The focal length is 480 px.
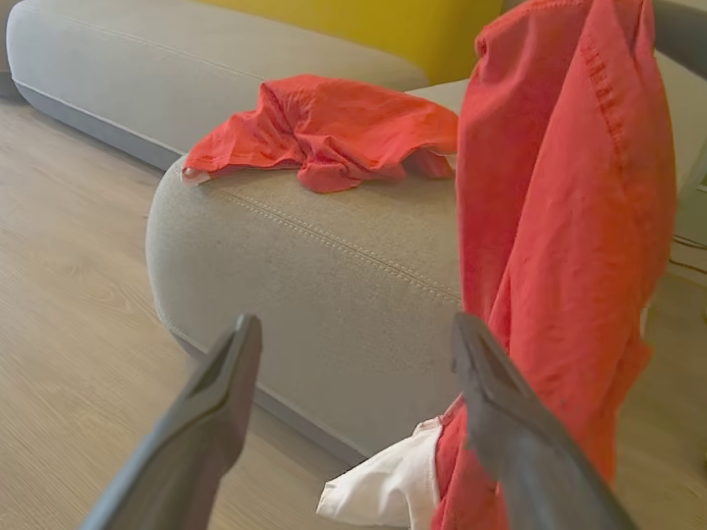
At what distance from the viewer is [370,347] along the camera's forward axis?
0.467m

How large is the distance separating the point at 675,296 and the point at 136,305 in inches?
47.76

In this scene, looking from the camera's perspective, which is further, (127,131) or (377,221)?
(127,131)

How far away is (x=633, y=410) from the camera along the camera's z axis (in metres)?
0.811

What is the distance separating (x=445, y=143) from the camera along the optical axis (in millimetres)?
486

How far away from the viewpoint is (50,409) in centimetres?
65.8

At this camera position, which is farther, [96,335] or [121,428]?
[96,335]

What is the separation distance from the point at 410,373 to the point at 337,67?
82.1cm

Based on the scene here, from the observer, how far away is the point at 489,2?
4.844 ft

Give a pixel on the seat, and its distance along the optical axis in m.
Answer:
(314, 266), 0.480 m

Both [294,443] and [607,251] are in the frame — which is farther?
[294,443]

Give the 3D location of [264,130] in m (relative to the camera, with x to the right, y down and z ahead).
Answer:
(-0.100, -0.152, 0.544)

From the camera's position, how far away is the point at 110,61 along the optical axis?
1.170m

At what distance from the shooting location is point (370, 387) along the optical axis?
0.485m

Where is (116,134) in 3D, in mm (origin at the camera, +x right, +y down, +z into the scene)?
(-622, -341, 1272)

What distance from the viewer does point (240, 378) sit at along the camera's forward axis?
90 millimetres

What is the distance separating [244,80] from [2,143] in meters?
0.803

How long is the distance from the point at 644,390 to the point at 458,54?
1.125 meters
